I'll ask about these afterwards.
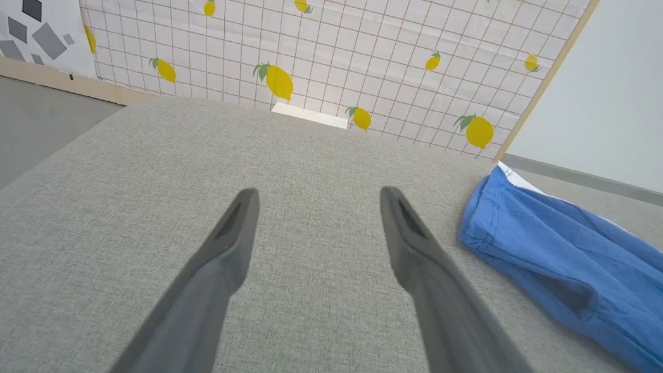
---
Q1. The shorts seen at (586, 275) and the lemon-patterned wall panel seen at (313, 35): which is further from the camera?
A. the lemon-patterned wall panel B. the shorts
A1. A

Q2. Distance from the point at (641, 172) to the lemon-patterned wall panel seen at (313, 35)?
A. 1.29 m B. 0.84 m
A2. A

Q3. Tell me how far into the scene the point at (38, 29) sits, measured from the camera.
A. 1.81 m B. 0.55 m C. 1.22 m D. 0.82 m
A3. D

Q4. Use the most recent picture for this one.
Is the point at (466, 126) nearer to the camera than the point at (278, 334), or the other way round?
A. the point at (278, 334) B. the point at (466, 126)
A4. A

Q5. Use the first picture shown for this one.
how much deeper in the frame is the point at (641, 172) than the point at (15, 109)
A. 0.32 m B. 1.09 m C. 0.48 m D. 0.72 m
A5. A

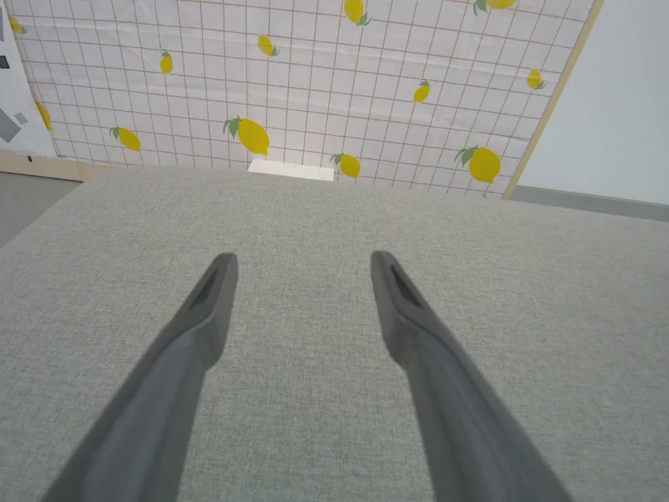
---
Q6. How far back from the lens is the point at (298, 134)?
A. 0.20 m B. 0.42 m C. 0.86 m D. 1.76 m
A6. C

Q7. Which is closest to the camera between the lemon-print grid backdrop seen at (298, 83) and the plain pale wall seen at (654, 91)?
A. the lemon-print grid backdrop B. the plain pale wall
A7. A

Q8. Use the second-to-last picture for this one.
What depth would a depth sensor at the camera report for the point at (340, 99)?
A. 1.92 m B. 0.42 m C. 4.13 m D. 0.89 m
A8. D

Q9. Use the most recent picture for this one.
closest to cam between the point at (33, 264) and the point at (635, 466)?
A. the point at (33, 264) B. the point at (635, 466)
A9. B

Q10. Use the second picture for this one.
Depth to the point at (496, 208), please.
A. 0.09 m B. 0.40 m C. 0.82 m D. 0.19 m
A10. B

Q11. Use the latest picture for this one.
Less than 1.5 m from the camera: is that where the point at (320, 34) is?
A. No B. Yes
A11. B

